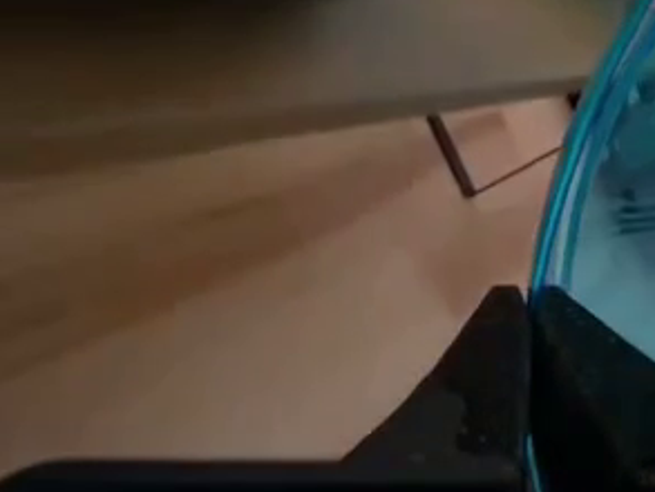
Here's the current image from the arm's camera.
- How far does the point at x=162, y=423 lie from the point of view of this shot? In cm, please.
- The camera is 23.9 centimetres from the point at x=162, y=423.
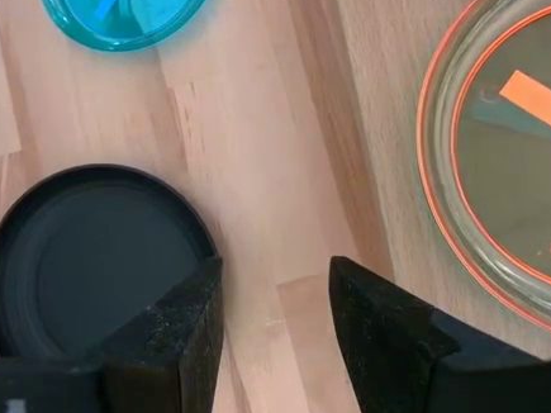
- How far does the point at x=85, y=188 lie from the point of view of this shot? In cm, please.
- The camera is 32.4 centimetres from the point at x=85, y=188.
